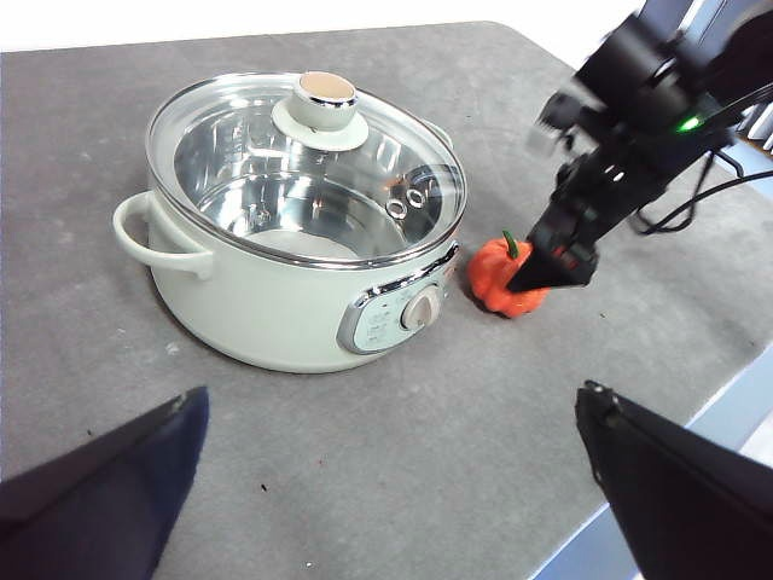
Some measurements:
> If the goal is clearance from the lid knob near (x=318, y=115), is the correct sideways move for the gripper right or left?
Right
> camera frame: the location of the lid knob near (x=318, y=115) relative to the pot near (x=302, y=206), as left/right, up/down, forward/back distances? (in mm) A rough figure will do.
39mm to the right, 36mm up and 165mm back
